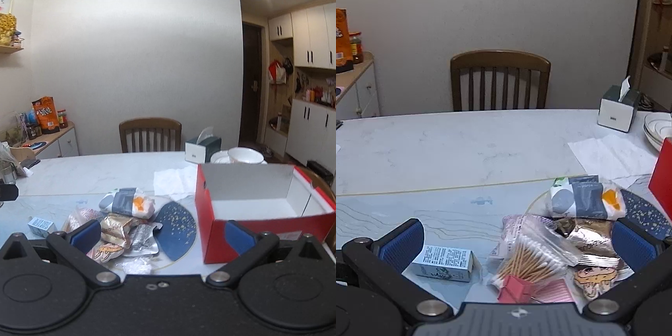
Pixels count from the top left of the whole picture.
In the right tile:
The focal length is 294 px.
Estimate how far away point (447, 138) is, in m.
0.63
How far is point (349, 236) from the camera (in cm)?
36.9
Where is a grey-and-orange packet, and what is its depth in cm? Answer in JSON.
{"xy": [586, 200], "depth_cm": 39.0}
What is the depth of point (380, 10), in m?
1.06
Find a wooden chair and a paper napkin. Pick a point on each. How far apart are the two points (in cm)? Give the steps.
Wooden chair: pixel (500, 59), depth ≈ 127.7 cm
Paper napkin: pixel (612, 153), depth ≈ 60.9 cm
Offset across the image ≈ 50.4 cm
Depth offset = 127.7 - 60.9 = 66.8 cm
Straight-line distance = sqrt(offset across the image^2 + depth offset^2) = sqrt(50.4^2 + 66.8^2) = 83.7 cm
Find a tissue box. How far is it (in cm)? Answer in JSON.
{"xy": [617, 108], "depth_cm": 68.9}
